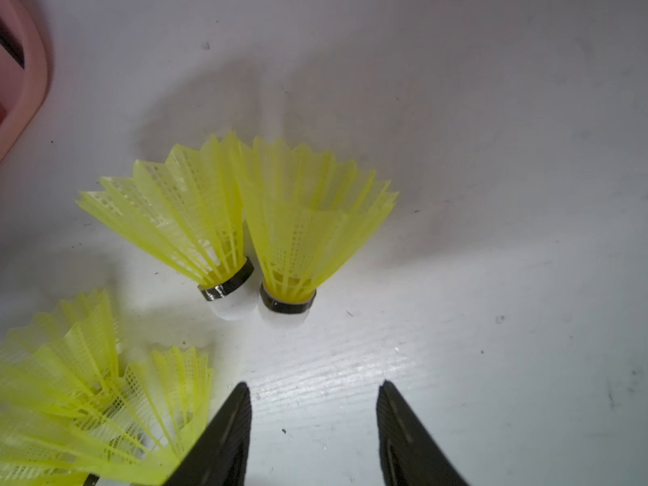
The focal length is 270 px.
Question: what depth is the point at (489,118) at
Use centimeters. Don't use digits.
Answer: twelve centimetres

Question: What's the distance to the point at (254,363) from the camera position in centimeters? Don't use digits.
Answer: sixteen centimetres

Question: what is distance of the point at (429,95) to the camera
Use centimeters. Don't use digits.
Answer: twelve centimetres

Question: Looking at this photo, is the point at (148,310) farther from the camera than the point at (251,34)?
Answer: yep

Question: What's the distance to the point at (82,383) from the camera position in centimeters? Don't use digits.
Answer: fourteen centimetres

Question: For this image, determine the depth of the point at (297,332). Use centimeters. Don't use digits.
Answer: fifteen centimetres

